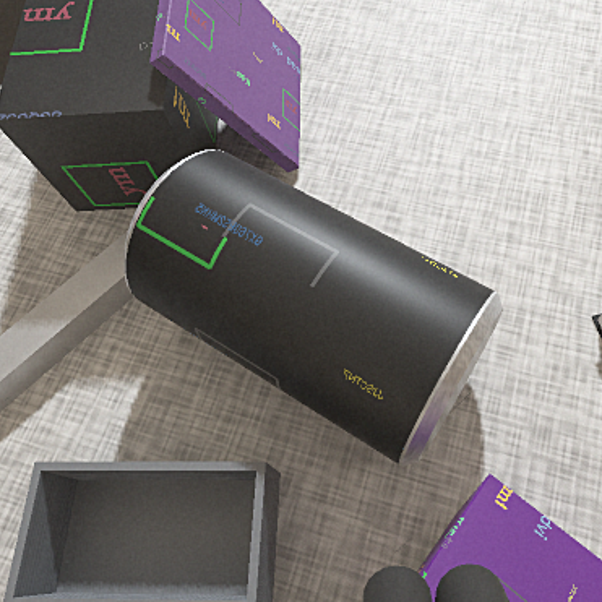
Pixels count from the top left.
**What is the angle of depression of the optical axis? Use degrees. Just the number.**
65

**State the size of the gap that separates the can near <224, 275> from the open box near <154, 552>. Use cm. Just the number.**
2.2

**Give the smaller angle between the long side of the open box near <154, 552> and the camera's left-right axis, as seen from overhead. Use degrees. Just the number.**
3

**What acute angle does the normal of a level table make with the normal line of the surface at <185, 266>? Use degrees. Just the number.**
36

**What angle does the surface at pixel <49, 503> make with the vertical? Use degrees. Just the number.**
0

